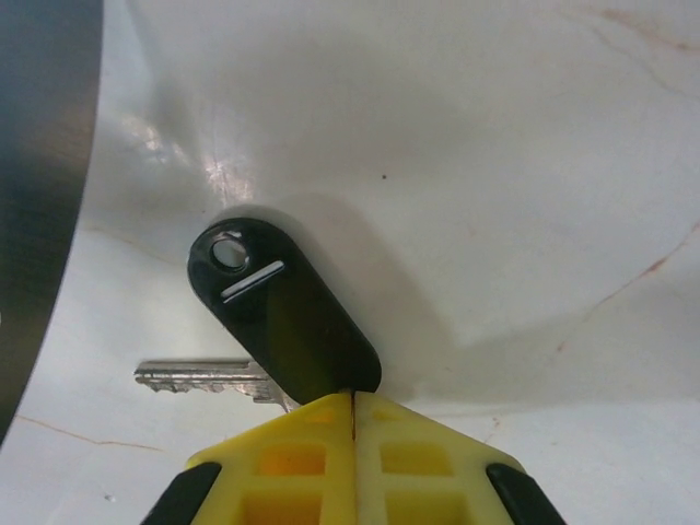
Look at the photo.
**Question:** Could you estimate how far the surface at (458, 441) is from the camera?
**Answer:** ~2.8 inches

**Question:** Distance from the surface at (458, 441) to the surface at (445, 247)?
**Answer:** ~1.3 inches

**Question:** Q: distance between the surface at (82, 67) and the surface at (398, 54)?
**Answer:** ~1.9 inches

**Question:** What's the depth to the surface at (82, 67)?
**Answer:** ~2.6 inches

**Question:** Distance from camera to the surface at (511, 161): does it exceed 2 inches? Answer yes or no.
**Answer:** Yes

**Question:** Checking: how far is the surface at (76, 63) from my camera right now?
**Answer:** ~2.6 inches

